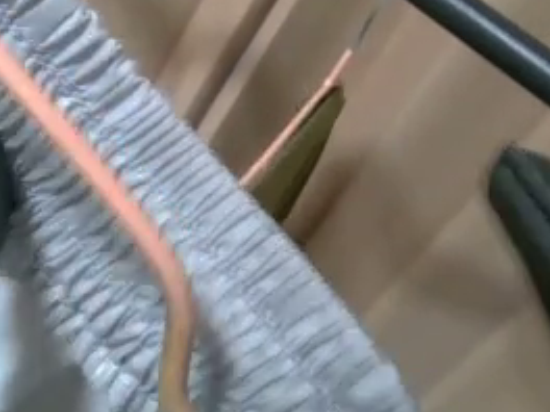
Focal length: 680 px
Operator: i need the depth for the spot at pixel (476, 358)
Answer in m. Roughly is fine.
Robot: 0.61 meters
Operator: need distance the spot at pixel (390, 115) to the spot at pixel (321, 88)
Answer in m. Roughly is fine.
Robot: 0.06 meters
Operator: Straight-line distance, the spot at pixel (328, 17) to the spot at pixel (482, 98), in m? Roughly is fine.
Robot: 0.14 meters
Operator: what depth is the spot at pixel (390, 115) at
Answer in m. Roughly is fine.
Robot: 0.56 meters
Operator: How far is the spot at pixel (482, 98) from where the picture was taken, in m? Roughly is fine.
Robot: 0.53 meters
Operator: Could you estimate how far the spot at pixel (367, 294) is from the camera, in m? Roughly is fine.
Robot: 0.64 meters
